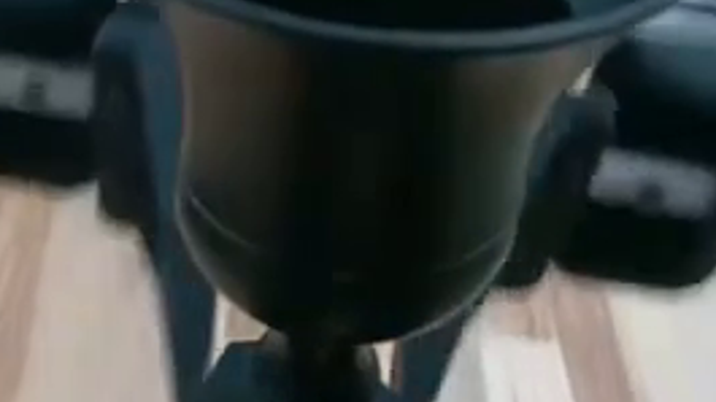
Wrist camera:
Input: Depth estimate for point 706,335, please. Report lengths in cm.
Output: 51.0 centimeters
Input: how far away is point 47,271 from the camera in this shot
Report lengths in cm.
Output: 42.1 centimeters
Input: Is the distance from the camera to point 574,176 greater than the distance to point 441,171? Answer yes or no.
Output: yes
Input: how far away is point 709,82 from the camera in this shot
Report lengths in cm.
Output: 19.0 centimeters
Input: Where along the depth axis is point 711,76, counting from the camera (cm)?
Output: 19.0 centimeters
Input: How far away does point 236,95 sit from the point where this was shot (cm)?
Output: 6.6 centimeters
